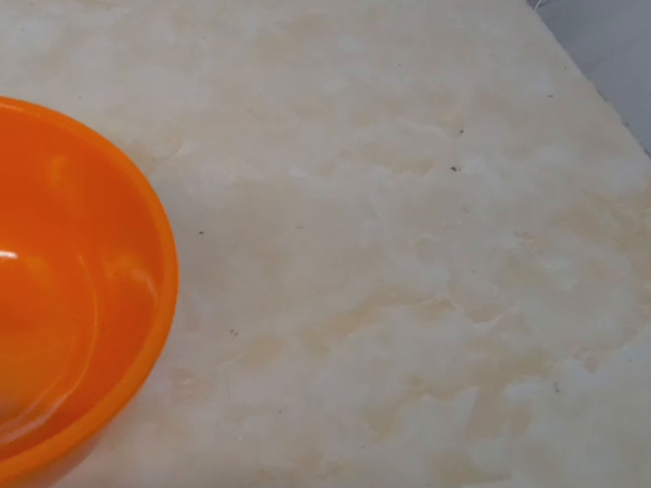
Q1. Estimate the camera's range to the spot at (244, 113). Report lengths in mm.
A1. Its depth is about 274 millimetres.

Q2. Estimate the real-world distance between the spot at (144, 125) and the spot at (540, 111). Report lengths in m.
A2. Just about 0.173 metres.

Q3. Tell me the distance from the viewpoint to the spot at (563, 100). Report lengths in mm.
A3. It's roughly 340 millimetres from the lens.

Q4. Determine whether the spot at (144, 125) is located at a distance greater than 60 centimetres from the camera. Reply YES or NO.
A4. NO

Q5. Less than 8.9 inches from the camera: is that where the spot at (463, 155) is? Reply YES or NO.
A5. NO

